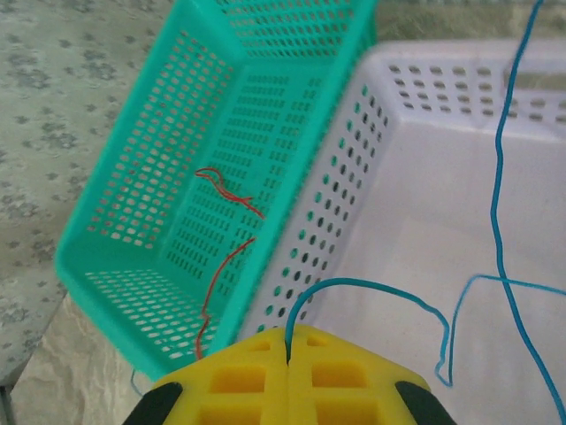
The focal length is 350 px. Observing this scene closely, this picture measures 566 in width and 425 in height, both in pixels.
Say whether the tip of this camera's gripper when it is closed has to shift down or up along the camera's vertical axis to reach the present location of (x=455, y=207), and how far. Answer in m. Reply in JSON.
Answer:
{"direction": "up", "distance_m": 0.039}

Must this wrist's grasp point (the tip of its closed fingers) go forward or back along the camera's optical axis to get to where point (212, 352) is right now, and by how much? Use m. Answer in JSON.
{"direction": "forward", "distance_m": 0.120}

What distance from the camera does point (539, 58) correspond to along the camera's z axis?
0.619 feet

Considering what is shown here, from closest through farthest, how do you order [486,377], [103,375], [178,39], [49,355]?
[486,377], [178,39], [103,375], [49,355]

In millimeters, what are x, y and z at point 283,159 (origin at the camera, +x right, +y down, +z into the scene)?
(-1, -56, 367)

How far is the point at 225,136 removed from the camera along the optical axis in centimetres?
42.7

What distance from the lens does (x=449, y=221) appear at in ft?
0.85

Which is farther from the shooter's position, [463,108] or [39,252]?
[39,252]

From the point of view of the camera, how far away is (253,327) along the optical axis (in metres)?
0.23

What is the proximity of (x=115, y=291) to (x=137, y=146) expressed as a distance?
162 mm

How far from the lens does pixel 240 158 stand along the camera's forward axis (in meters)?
0.40

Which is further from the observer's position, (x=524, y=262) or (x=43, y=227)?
(x=43, y=227)

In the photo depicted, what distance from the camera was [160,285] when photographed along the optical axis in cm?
36.7

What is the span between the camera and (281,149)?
372 millimetres

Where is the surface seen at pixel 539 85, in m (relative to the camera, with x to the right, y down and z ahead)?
(0.154, -0.077, 0.206)

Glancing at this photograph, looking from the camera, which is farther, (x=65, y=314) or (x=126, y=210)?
(x=65, y=314)

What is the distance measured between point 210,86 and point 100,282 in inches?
10.25

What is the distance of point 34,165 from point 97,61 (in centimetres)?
17.2

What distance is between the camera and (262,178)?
0.38 m

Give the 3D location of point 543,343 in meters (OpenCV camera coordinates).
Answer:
(0.159, 0.080, 0.209)

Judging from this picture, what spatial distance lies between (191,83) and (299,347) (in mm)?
400

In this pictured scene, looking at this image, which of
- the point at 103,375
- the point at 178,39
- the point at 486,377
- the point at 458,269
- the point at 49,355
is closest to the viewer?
the point at 486,377

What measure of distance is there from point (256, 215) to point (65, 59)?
0.35 metres

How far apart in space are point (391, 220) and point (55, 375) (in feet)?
1.66

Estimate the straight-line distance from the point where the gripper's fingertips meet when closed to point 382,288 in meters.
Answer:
0.19

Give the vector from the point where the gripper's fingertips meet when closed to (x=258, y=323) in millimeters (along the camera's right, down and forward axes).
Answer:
(-19, 41, 146)

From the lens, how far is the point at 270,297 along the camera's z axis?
241 mm
